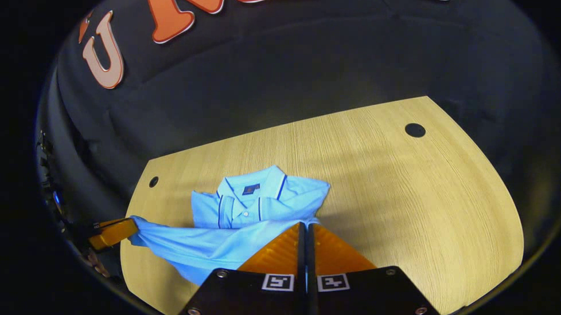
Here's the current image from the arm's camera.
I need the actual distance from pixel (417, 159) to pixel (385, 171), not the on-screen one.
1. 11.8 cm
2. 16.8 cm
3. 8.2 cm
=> 3.
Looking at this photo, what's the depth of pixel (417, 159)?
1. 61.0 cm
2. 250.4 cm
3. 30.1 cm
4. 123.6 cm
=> 3.
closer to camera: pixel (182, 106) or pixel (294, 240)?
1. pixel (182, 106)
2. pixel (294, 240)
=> 2.
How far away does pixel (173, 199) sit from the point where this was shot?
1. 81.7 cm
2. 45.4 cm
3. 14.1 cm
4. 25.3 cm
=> 2.
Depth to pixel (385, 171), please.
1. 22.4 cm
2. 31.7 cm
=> 2.
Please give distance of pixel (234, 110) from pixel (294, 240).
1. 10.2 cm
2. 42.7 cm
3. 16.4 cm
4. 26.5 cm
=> 2.
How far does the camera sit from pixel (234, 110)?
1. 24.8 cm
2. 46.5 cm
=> 2.
